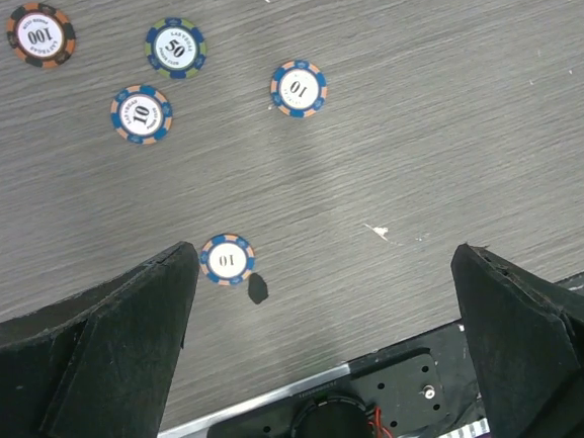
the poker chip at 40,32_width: 1.7 inches
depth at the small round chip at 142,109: 11.9 inches
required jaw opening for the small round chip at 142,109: 1.6 inches
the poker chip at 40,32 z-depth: 11.1 inches
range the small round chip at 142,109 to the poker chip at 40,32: 3.0 inches
